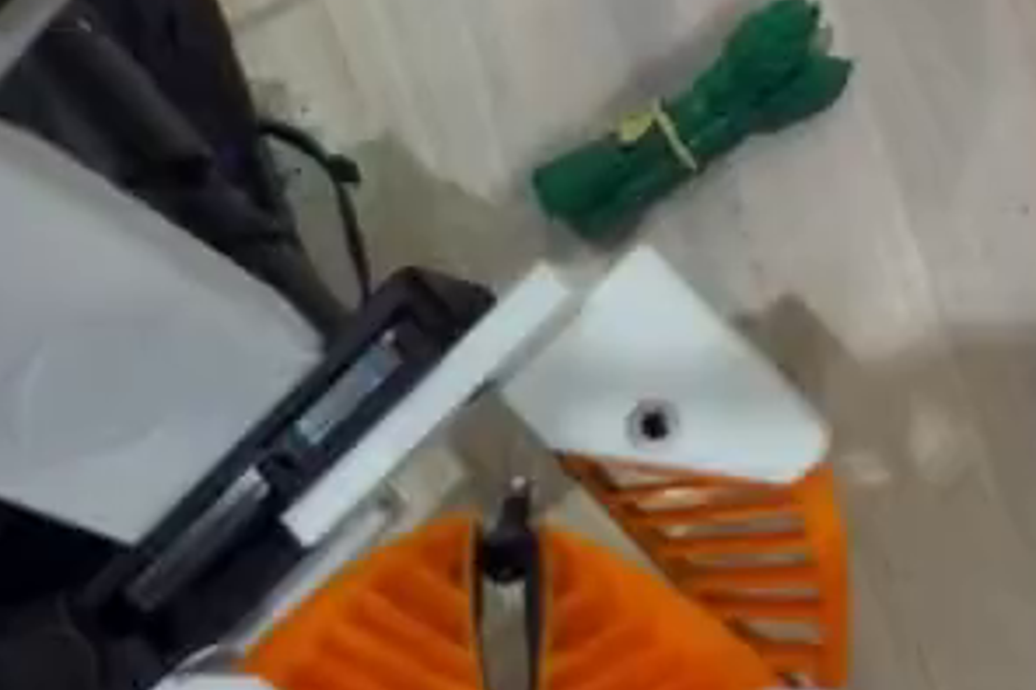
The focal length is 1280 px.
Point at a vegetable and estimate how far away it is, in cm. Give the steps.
Position in the image: (691, 117)
Endpoints: (540, 207), (829, 36)
Apparent span = √((829 - 540)² + (207 - 36)²) = 336 px
Actual span ≈ 10.1 cm
Depth = focal length × actual span / apparent span = 1280 × 10.1 / 336 = 38.5 cm
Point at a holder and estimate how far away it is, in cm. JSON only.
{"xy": [663, 397], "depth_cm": 24.0}
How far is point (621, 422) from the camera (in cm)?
24.3
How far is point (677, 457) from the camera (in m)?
0.242
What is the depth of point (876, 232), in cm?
39.1
